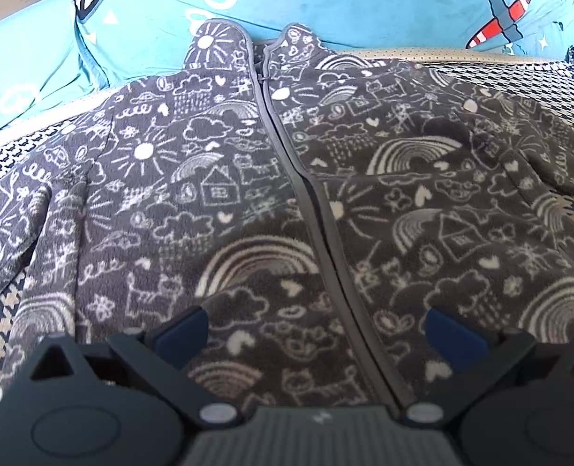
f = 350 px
| less depth (the blue sheet seen at 361,4 vs the grey doodle-print fleece jacket seen at 295,205) | The grey doodle-print fleece jacket. |
| less depth (pixel 77,365 vs pixel 192,267) | Pixel 77,365. |
| less depth (pixel 118,306 vs pixel 145,150) | Pixel 118,306. |
| less depth (pixel 457,382 vs pixel 418,96) | Pixel 457,382. |
| pixel 66,262 distance from lens | 19.0 centimetres. |
